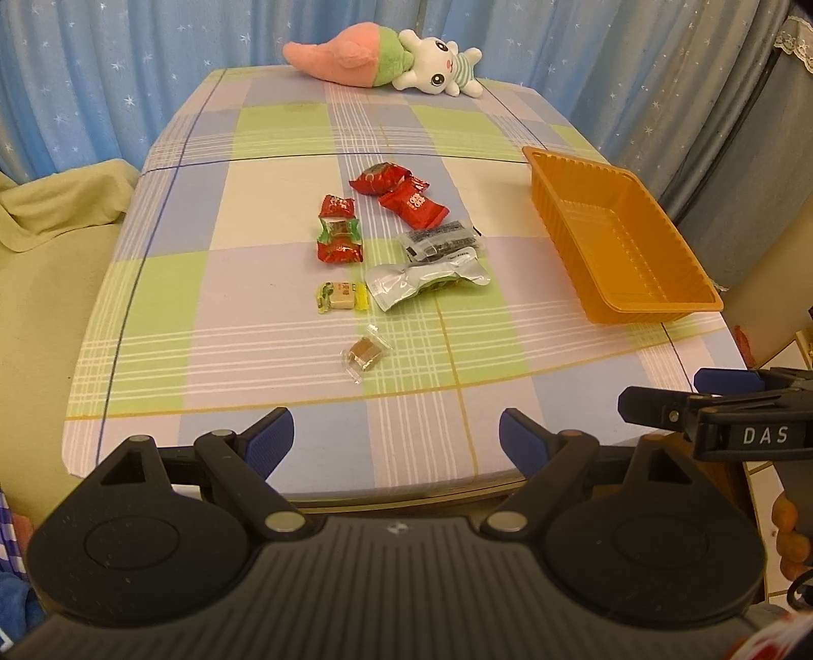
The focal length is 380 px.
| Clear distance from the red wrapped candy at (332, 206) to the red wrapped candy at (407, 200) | 2.8 centimeters |
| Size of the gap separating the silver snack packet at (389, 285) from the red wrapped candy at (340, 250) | 1.3 centimeters |
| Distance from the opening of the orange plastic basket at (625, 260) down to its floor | 6.4 centimeters |
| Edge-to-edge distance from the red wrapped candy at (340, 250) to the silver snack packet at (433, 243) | 4.2 centimeters |
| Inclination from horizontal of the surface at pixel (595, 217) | 1 degree |
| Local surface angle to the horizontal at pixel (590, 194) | 74 degrees |
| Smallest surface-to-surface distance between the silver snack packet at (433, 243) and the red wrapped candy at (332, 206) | 5.8 centimeters |
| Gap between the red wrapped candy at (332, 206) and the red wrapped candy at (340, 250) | 4.5 centimeters |
